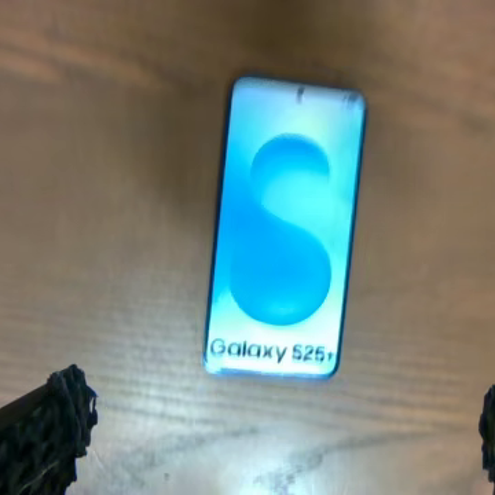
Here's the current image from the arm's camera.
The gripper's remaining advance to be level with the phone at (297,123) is 17.2 cm.
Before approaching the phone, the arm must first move 0.6 cm to the right and 2.7 cm up.
